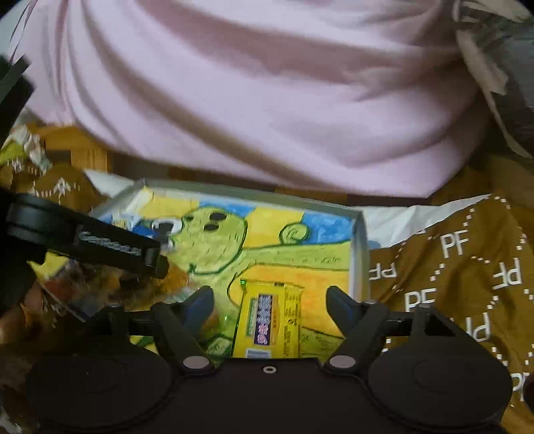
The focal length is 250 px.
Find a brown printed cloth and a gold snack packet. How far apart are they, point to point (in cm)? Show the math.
Brown printed cloth: pixel (470, 264), depth ≈ 18.3 cm
Gold snack packet: pixel (269, 314), depth ≈ 19.3 cm
Offset across the image ≈ 19.7 cm
Depth offset = 19.3 − 18.3 = 1.0 cm
Distance = √(offset across the image² + depth offset²) = √(19.7² + 1.0²) = 19.7 cm
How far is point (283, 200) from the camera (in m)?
0.339
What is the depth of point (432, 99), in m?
0.314
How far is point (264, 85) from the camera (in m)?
0.342
